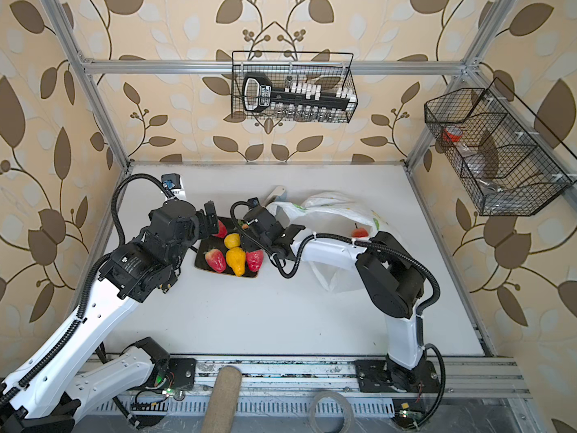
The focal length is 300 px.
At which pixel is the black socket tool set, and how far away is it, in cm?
(308, 100), 83.6 cm
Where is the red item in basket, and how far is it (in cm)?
(452, 133), 89.9 cm
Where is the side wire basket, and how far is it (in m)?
(509, 164), 0.741 m
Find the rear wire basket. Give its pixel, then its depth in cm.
(259, 91), 85.0 cm
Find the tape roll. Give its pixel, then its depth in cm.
(348, 411), 71.8 cm
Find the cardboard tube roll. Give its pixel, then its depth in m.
(221, 409), 0.679 m
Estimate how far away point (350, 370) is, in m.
0.77
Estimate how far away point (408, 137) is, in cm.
116.7
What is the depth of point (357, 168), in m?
1.23
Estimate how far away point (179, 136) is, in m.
1.17
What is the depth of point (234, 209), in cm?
76.4
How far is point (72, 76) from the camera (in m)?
0.94
